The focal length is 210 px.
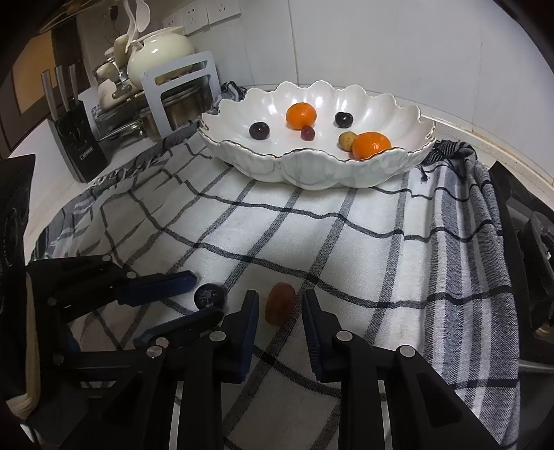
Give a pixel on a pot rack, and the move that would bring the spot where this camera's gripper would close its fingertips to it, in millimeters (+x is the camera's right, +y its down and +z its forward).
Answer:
(153, 102), offset (-223, -273, 140)

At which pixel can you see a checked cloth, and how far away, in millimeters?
[346,242], 163 millimeters

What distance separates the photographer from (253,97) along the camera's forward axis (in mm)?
287

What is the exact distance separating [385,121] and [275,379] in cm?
33.6

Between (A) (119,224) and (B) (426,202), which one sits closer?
(B) (426,202)

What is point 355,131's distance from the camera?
279 mm

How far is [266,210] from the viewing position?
197 mm

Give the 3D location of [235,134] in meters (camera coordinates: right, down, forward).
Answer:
(-0.062, -0.142, 0.264)

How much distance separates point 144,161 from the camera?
0.309 metres

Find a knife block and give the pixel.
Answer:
[74, 138]

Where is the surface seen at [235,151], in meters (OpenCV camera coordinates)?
(-0.035, -0.067, 0.153)

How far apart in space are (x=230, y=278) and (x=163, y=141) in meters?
0.308

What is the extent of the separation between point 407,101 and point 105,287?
17.74 inches

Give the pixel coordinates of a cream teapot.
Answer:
(159, 55)

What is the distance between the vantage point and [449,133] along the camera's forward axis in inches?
9.64

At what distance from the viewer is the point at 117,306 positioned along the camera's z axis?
14.5 centimetres

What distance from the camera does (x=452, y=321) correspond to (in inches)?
3.92

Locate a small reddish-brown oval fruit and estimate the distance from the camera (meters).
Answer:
[279, 307], 0.128 meters

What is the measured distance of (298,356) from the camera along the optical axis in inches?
4.54

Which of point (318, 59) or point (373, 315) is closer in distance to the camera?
point (373, 315)

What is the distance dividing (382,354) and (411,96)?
0.385 meters

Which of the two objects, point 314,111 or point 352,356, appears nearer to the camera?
point 352,356
